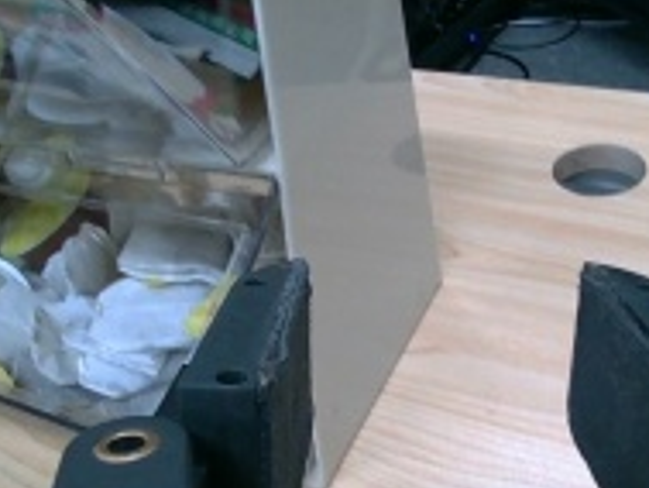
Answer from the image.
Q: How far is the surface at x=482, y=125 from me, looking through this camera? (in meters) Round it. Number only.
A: 0.46
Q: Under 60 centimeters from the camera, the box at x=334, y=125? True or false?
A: True
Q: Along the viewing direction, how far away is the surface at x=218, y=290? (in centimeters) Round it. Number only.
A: 27
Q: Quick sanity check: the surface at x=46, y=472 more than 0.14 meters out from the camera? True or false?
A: True
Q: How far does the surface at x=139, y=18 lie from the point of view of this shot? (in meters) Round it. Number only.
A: 0.23
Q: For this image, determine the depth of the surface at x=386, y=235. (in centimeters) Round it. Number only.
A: 30
